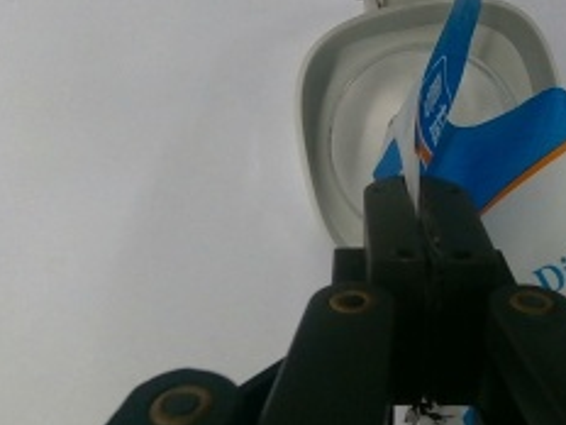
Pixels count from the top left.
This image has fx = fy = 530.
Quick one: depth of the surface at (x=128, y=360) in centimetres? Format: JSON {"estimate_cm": 26.6}
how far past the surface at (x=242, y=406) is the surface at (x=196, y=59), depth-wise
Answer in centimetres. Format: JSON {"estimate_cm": 18.8}
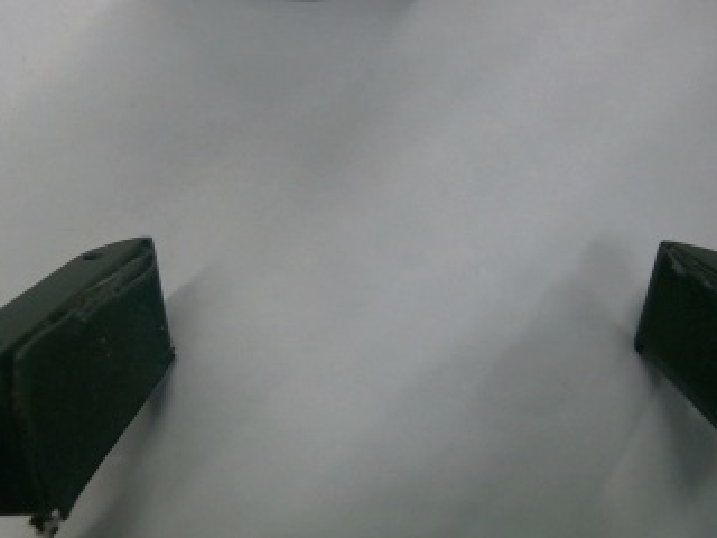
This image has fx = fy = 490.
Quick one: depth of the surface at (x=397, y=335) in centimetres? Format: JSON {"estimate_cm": 9.8}
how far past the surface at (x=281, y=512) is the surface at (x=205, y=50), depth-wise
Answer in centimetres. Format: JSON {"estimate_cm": 4.3}
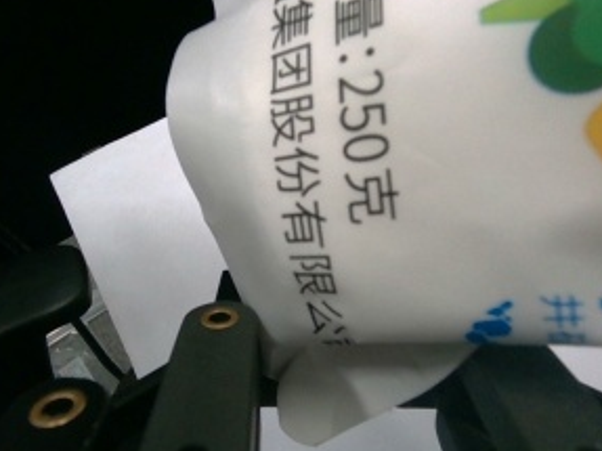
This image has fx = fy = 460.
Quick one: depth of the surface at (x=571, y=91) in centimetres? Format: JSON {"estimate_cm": 5.0}
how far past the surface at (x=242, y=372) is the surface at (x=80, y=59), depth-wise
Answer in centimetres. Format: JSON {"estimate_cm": 63.7}
